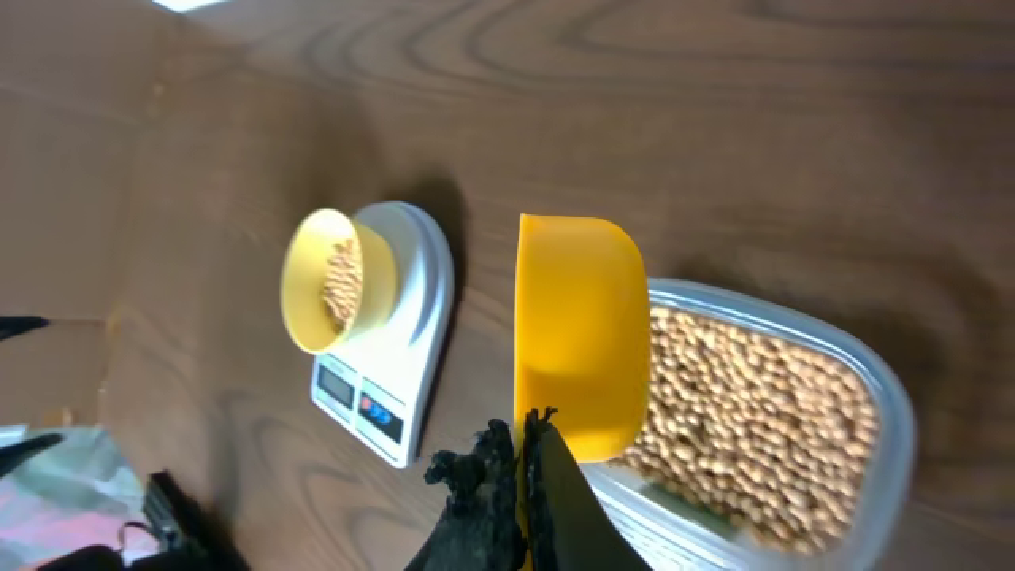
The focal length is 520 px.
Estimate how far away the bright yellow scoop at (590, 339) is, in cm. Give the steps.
Physical size ~ 3.1 cm
Opposite edges: (516, 338), (650, 340)
Size in pixels = sqrt((650 - 516)**2 + (340 - 338)**2) = 134 px
Depth = focal length * physical size / size in pixels = 520 * 3.1 / 134 = 12.0 cm
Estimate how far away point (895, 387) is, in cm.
20.0
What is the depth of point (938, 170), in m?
0.252
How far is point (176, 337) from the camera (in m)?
0.800
